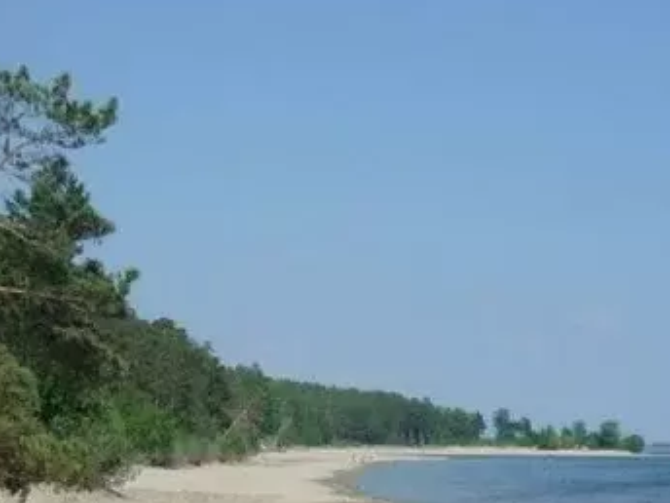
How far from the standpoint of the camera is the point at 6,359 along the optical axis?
18744mm

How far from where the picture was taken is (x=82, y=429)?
5220 cm

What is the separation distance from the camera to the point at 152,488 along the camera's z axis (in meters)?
71.1

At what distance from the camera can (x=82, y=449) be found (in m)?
20.8

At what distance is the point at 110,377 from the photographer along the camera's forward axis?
77.7 feet
